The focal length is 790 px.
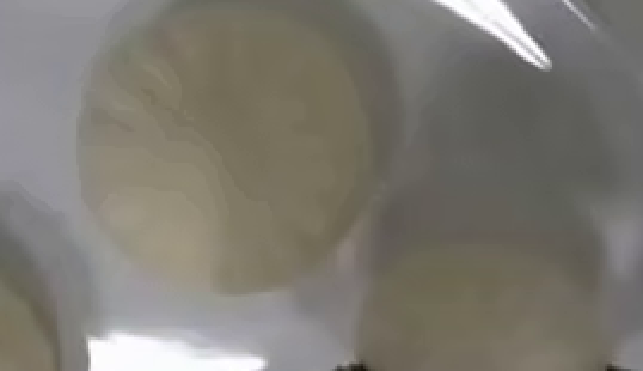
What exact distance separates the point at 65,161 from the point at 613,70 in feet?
0.531

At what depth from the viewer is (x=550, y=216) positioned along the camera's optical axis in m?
0.235

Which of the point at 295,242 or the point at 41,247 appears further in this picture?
the point at 41,247

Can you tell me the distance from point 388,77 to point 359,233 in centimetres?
4.8

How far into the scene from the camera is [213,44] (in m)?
0.221

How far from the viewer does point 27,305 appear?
0.232 meters

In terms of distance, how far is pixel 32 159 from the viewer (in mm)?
244

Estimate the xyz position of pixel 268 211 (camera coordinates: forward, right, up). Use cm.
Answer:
(21.9, -1.3, -0.7)

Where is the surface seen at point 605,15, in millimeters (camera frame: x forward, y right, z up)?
(245, 91, 55)

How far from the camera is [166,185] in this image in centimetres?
21.9

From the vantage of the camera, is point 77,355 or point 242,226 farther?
point 77,355

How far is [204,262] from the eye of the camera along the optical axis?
22.2 centimetres

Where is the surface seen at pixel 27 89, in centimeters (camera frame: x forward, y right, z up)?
(24.1, -8.2, 2.7)

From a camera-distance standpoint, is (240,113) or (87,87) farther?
(87,87)

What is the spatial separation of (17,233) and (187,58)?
0.247 feet

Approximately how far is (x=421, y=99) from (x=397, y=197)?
0.030 meters

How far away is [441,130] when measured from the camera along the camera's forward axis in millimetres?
237

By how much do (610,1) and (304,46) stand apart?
0.101m

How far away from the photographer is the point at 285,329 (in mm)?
245

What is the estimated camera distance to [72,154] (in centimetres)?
24.5

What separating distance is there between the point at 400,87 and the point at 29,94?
0.347 feet
